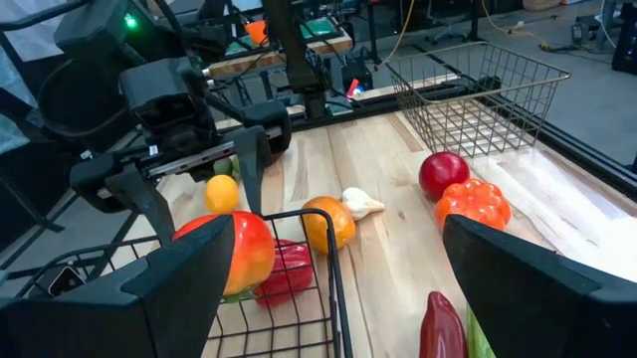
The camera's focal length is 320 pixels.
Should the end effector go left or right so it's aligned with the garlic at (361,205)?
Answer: right
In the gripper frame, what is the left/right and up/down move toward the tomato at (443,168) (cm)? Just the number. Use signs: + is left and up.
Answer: (-16.2, -9.0)
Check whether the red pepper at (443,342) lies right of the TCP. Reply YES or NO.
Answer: YES
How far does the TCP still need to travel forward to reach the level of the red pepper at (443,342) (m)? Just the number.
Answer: 0.103
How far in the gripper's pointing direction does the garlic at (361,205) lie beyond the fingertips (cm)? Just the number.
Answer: 30.6
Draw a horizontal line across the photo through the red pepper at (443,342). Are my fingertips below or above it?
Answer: above
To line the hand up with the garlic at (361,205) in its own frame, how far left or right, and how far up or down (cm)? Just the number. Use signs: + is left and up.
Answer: (-5.1, -13.8)
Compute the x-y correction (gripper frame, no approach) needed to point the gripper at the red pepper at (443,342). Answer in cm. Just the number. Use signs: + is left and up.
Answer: (-9.4, -16.6)
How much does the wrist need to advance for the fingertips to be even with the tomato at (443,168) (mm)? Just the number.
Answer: 320
